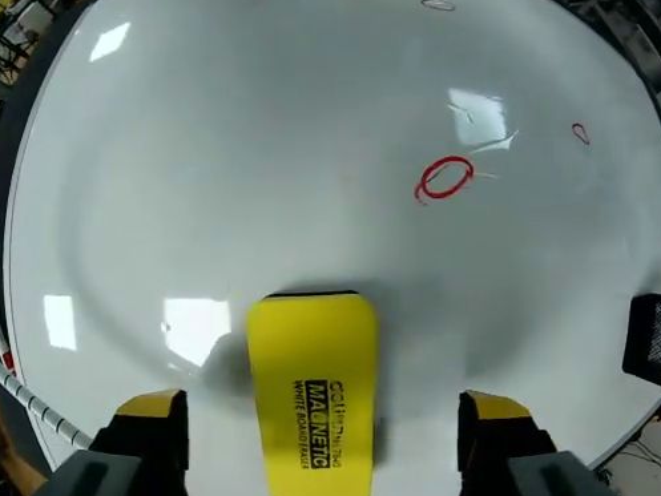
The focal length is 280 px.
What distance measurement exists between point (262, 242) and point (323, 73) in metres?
0.100

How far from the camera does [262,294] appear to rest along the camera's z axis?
0.410 feet

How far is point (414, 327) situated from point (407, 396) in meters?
0.037

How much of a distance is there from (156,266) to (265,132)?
88 millimetres

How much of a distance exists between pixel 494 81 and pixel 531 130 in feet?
0.135

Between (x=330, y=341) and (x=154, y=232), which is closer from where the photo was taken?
(x=330, y=341)

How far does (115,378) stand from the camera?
0.117m

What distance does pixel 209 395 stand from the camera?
11.9 cm

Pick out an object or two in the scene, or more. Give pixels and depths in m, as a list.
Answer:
- eraser (310, 400): 0.095 m

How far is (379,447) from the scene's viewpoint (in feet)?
0.395

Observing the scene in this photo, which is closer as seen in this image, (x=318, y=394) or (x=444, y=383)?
(x=318, y=394)

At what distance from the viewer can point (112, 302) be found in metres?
0.121

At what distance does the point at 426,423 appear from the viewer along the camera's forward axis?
122mm

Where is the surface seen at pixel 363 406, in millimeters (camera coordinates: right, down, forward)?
(13, 61, 97)

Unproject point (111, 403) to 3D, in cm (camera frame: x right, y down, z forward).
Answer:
(-13.8, 9.4, 11.5)

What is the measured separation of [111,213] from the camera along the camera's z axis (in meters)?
0.125

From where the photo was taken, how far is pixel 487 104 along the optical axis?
140 millimetres
